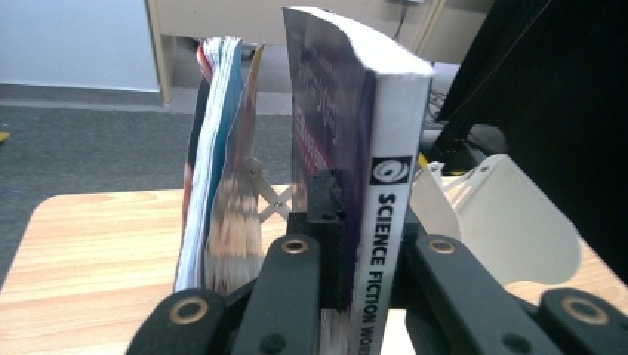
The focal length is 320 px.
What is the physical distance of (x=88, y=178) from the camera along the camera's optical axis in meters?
1.17

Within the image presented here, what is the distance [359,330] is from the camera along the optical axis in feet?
0.25

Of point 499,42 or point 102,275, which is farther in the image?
point 499,42

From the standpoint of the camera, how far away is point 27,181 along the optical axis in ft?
3.65

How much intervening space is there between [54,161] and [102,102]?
1.221 feet

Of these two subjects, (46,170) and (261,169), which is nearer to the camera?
(261,169)

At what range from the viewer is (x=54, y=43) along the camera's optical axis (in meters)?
1.22

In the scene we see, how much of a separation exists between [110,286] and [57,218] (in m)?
0.12

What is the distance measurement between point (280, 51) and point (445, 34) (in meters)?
1.01

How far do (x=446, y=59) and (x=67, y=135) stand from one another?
177.5cm

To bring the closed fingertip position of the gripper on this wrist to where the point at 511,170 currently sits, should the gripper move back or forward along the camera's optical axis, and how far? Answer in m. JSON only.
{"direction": "forward", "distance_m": 0.240}

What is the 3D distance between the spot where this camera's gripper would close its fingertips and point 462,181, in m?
0.32

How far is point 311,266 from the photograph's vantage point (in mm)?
66

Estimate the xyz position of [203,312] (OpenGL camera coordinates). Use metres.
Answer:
(-0.020, -0.024, -0.057)

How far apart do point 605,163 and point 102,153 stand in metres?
1.87

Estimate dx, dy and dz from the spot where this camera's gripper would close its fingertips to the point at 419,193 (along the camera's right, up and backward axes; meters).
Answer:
(0.108, -0.010, -0.245)

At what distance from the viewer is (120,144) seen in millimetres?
1303

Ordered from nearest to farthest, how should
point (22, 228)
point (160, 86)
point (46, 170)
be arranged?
1. point (22, 228)
2. point (46, 170)
3. point (160, 86)

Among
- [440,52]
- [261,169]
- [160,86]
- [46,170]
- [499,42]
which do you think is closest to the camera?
[261,169]

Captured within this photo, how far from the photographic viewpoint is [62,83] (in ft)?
4.40

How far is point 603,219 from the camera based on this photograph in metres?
1.14

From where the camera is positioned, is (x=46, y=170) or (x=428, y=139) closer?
(x=46, y=170)

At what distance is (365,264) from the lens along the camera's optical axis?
67 mm

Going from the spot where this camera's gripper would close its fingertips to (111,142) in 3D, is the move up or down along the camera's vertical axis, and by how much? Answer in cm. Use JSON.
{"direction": "up", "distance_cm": 15.0}

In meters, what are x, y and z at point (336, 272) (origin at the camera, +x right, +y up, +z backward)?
(0.006, -0.023, -0.079)

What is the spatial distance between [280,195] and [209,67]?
0.18 meters

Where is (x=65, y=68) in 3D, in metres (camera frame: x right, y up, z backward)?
(-1.013, 0.445, -1.299)
